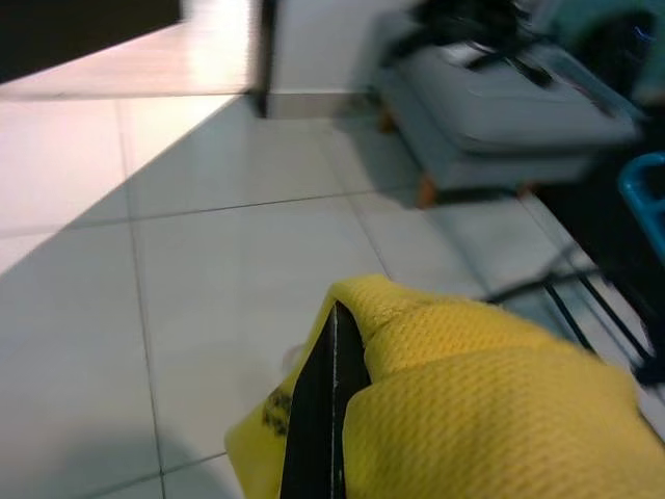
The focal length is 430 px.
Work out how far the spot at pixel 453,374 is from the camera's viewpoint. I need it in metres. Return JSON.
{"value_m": 0.064}
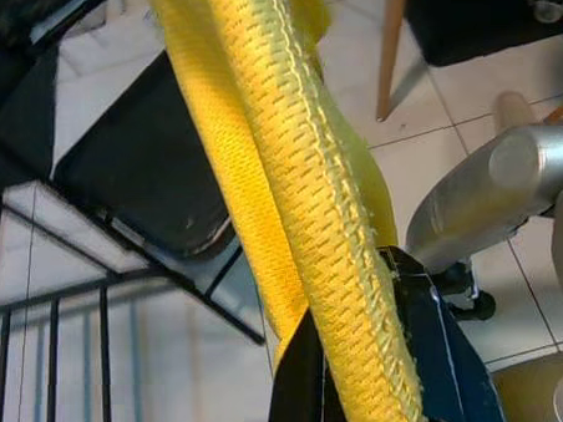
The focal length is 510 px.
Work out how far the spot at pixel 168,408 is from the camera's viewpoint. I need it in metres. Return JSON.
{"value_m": 0.989}
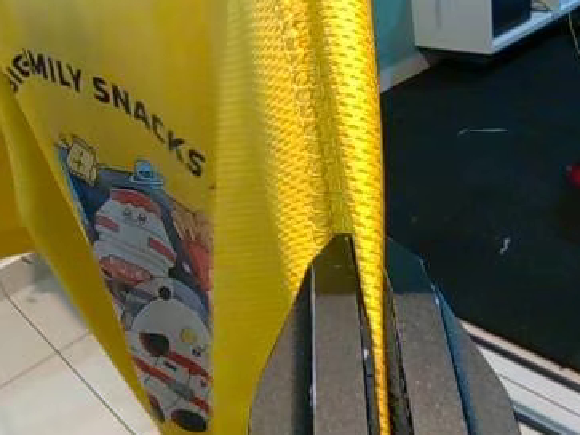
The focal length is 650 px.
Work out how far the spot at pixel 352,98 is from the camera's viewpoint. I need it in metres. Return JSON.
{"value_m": 0.098}
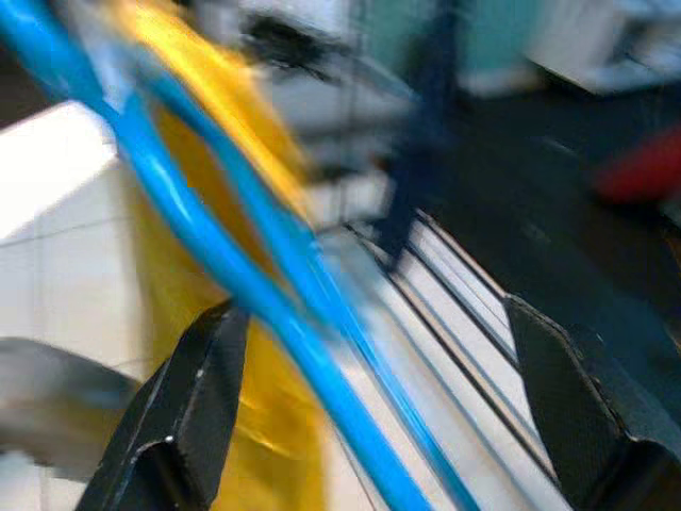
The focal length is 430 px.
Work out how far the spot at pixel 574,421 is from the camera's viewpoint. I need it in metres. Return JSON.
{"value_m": 0.081}
